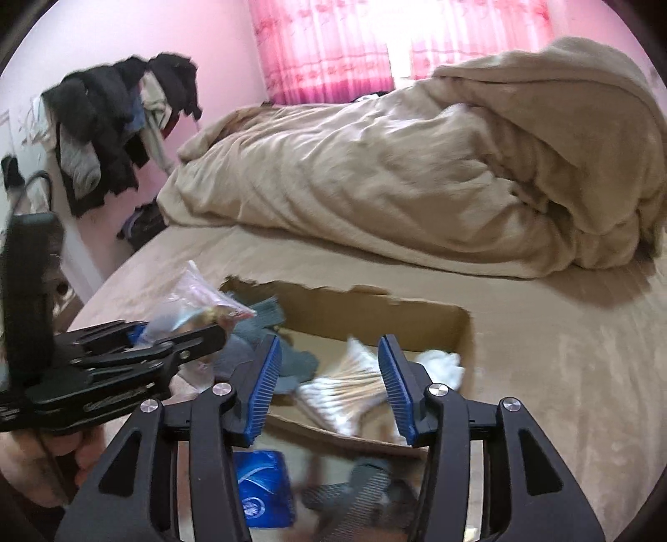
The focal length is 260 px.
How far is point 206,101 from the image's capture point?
65.45 inches

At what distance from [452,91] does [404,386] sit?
0.480 meters

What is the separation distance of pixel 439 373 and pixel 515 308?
17.7 centimetres

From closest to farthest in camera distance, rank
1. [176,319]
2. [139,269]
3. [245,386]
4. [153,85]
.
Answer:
[245,386]
[176,319]
[139,269]
[153,85]

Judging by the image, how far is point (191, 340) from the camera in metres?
0.141

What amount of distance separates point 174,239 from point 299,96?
247.3 centimetres

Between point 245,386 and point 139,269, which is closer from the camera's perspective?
point 245,386

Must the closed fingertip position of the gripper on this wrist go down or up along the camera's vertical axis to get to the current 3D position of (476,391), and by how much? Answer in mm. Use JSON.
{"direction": "down", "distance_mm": 43}

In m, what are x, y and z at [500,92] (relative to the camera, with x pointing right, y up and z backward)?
(0.223, 0.237, -0.217)

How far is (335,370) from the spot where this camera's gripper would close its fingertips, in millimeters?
94

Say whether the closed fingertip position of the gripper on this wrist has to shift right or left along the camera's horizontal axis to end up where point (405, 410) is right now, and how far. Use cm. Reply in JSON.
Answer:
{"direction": "right", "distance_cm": 2.4}

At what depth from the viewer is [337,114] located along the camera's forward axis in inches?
21.65

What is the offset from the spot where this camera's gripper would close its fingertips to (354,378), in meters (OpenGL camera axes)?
(0.019, -0.050, -0.070)

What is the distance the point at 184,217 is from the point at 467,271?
675 mm

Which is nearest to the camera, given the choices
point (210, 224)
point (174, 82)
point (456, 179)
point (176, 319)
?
point (176, 319)

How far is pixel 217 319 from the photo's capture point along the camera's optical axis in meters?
0.167

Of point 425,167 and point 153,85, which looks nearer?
point 425,167

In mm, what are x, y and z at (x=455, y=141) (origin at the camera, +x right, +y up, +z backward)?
(161, 168, -269)

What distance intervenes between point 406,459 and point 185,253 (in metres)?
0.530

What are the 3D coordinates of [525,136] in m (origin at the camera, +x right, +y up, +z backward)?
(0.274, 0.191, -0.243)

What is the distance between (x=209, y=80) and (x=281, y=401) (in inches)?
99.35

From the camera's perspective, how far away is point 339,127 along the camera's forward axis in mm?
479

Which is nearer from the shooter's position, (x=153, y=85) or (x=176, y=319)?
(x=176, y=319)

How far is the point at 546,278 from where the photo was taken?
0.951ft

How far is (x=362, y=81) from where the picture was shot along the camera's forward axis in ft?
6.524

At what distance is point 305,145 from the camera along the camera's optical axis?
411 millimetres

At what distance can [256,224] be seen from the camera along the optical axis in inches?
19.44
